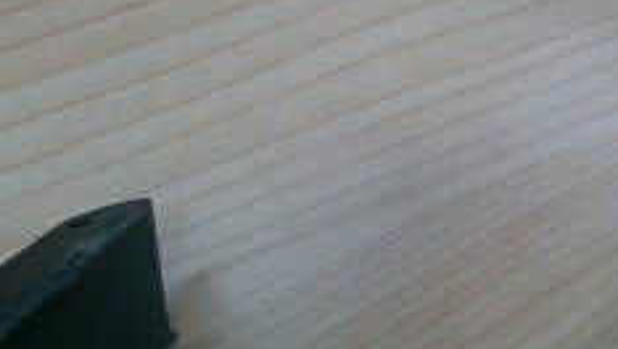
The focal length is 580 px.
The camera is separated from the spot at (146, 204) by 8 cm.
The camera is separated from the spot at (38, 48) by 13 cm.
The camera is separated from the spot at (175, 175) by 11 cm.
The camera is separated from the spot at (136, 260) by 8 cm.
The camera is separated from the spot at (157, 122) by 12 cm.
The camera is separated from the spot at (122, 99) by 12 cm.
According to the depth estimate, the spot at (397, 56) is 12 cm from the camera.
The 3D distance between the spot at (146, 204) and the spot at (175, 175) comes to 3 cm.
